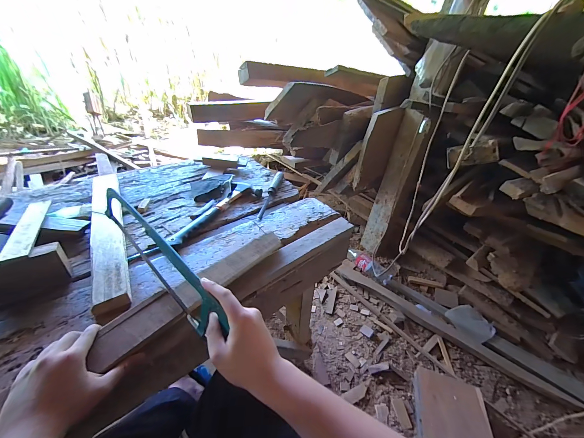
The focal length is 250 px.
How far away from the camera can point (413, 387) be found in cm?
102.6

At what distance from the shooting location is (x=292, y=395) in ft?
1.017

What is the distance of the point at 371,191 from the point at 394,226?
0.500 meters

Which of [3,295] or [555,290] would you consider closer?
[3,295]

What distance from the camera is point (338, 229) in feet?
2.163

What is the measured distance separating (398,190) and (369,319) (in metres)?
0.668

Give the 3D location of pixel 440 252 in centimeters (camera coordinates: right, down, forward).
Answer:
(86.3, 19.5, 143.8)

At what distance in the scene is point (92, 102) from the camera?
1964 millimetres

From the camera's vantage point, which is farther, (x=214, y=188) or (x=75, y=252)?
(x=214, y=188)

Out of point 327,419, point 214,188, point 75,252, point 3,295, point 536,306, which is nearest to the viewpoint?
point 327,419

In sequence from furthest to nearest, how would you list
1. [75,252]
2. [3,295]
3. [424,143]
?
1. [424,143]
2. [75,252]
3. [3,295]

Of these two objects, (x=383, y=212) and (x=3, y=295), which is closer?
(x=3, y=295)

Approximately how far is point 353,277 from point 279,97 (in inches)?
42.18

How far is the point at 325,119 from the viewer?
48.76 inches

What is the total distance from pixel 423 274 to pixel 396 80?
111.8cm

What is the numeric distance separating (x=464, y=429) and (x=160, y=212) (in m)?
1.234

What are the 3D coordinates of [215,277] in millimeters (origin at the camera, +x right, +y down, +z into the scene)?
(-151, 115, 489)

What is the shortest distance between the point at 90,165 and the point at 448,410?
2354 millimetres

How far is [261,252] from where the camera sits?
55.1 centimetres

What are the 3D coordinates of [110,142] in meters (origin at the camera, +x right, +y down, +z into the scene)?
(-1.423, -0.603, 1.942)

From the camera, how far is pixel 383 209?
4.668 feet

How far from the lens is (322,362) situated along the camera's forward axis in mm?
1064

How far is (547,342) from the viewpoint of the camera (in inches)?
48.22
